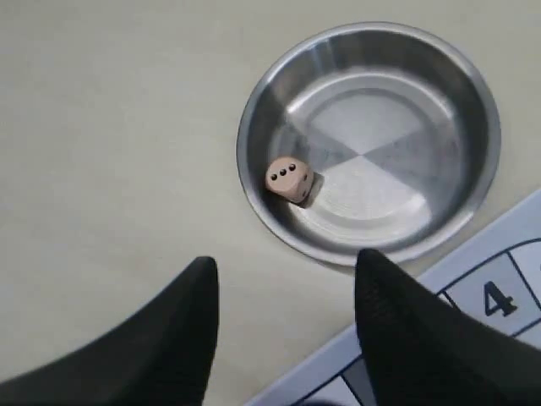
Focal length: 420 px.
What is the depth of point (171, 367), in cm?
7.4
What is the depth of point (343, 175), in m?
0.330
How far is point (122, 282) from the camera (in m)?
0.362
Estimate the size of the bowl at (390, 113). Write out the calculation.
True span ≈ 17.7 cm
Edge pixels: (237, 144), (500, 144)
Apparent span = 500 - 237 = 263 px
